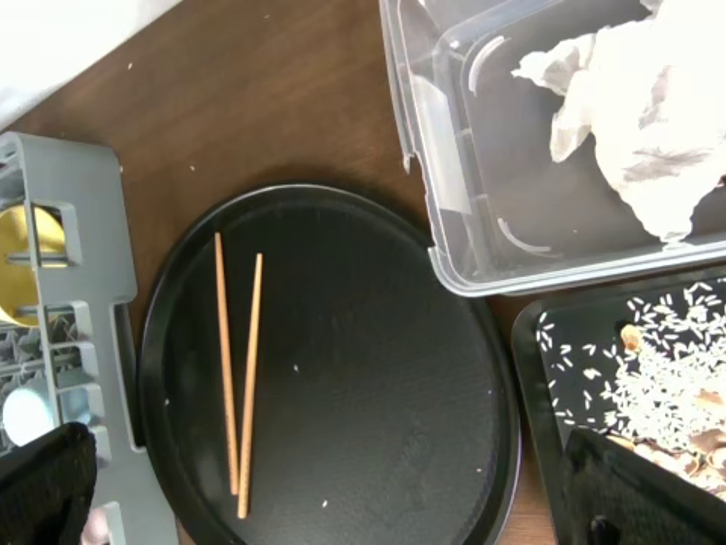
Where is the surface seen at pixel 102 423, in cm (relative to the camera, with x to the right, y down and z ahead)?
(-24.3, 14.1, 43.9)

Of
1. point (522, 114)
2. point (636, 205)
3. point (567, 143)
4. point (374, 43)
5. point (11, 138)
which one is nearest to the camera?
point (636, 205)

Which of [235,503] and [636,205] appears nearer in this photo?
[636,205]

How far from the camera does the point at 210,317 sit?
1.489 feet

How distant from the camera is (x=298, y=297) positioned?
410 millimetres

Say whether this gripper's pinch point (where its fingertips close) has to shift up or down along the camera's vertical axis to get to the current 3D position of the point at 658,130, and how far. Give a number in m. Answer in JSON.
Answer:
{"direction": "up", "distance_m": 0.109}

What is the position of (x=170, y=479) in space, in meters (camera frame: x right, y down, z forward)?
(-0.190, 0.203, 0.468)

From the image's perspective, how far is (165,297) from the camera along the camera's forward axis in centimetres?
46.7

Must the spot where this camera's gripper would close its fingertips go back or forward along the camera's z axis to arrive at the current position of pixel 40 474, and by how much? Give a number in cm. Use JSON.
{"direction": "back", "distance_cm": 2.1}

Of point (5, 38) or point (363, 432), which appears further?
point (5, 38)

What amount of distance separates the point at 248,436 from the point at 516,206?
0.297 m

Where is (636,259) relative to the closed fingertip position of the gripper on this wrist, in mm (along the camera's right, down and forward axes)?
(138, -41, 151)

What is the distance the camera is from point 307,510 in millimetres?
411

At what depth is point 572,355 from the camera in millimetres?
323

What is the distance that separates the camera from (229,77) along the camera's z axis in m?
0.444

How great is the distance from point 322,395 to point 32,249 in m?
0.289

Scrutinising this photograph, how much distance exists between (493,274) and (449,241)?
5.7cm

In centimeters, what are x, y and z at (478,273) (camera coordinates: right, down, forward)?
(7.3, 0.1, 31.7)

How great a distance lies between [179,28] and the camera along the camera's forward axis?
469 mm

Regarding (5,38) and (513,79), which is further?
(5,38)

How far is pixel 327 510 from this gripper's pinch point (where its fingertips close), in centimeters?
34.7

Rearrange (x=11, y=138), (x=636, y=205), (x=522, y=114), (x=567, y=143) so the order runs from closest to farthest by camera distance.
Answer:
(x=636, y=205), (x=567, y=143), (x=522, y=114), (x=11, y=138)

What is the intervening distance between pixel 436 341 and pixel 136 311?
1.044ft

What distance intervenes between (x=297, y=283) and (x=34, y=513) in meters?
0.337

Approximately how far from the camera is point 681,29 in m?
0.269

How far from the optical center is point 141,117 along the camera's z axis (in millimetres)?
495

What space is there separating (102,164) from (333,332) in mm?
312
